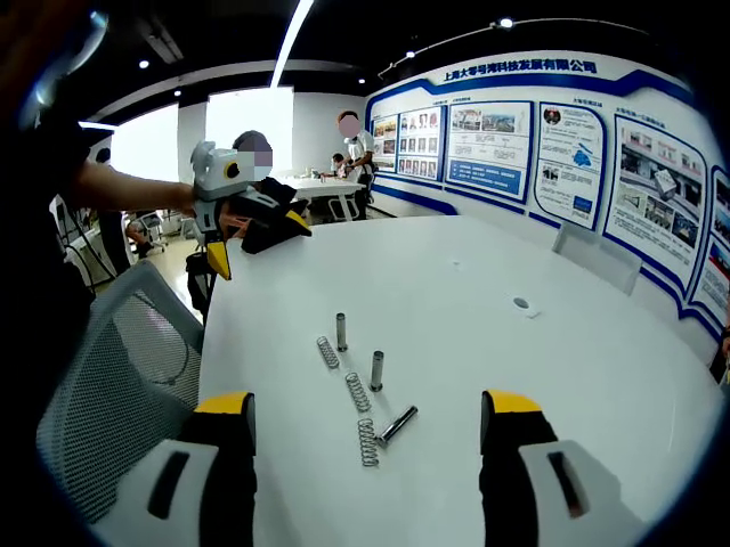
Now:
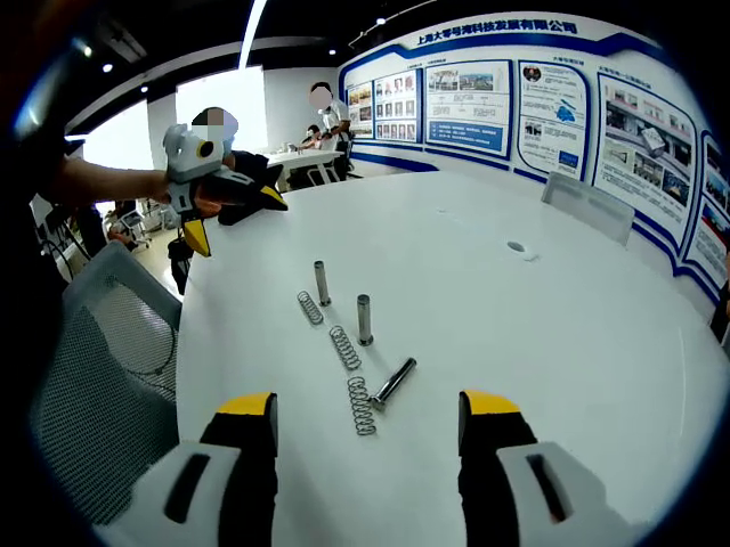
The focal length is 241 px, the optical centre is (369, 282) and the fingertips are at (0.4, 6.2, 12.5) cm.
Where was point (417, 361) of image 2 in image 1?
[418, 409]
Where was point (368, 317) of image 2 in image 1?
[381, 369]
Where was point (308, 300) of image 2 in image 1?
[327, 345]
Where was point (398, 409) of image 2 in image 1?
[400, 448]
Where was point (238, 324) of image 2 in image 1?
[260, 357]
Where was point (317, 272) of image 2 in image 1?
[338, 324]
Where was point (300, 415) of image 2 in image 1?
[313, 448]
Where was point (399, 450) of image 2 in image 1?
[397, 481]
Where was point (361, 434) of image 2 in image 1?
[366, 465]
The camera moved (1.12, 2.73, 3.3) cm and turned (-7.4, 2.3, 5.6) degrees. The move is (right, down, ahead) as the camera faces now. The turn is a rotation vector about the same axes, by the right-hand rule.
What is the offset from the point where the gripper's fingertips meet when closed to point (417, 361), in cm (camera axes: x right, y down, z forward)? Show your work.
In image 1: (418, 409)
Lens distortion: too large to triangulate
Estimated depth ≈ 22.5 cm
Right of the camera ≈ 4.7 cm
Down from the camera ≈ 7.8 cm
Offset = (right, down, depth) − fingertips = (4.7, 7.8, 22.5) − (0.4, 6.2, 12.5) = (4.3, 1.6, 10.0) cm
Would closing now pinch that exact spot? no
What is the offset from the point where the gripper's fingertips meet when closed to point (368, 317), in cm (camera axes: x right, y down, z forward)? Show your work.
In image 1: (381, 369)
Lens distortion: too large to triangulate
Estimated depth ≈ 22.7 cm
Right of the camera = (x − centre x) × depth / focal length = (368 − 369) × 22.7 / 241 = -0.1 cm
Down from the camera = (y − centre y) × depth / focal length = (317 − 282) × 22.7 / 241 = 3.3 cm
Offset = (right, down, depth) − fingertips = (-0.1, 3.3, 22.7) − (0.4, 6.2, 12.5) = (-0.5, -2.9, 10.2) cm
Would closing now pinch that exact spot? no
